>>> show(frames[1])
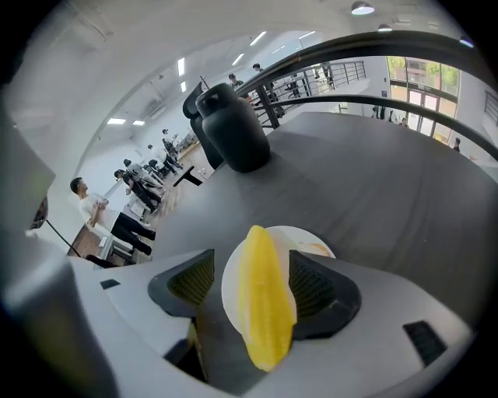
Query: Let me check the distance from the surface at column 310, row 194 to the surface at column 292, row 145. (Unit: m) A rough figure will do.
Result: 0.18
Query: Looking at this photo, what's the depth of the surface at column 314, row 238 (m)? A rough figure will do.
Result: 0.13
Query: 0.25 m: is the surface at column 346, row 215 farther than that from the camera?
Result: nope
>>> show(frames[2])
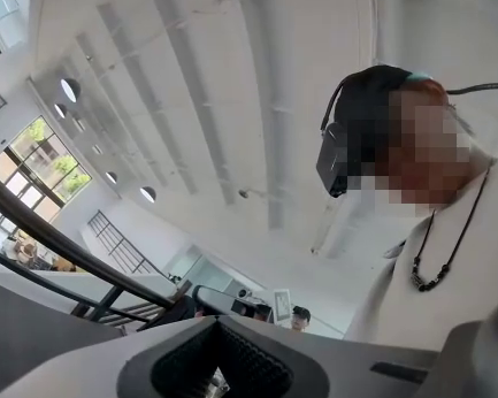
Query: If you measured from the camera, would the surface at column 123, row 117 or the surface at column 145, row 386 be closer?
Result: surface at column 145, row 386
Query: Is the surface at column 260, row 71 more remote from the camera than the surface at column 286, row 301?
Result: yep
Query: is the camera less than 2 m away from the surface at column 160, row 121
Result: nope
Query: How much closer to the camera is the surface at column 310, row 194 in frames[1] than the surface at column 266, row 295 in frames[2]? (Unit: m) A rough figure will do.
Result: 0.10
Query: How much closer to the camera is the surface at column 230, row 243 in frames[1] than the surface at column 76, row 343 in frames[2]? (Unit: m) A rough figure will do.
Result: 0.09
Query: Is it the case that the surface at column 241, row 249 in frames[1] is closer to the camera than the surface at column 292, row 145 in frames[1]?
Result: yep
